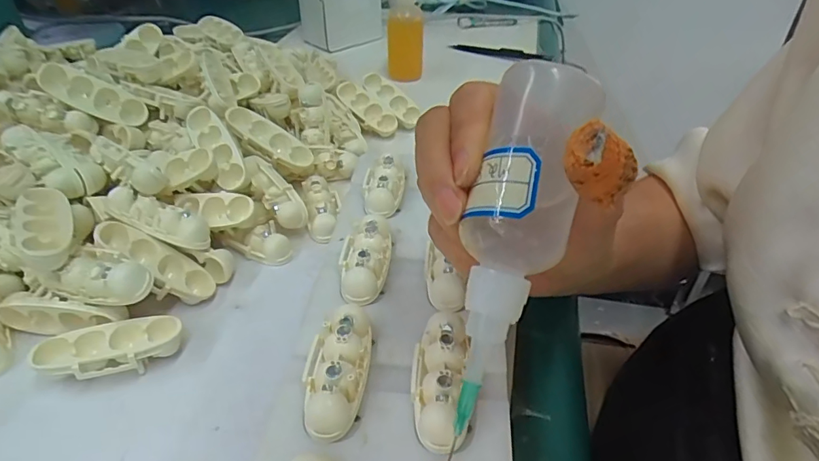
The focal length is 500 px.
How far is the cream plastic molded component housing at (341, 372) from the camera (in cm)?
21.7
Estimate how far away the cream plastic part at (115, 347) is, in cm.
24.3
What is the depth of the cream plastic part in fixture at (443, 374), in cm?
21.4
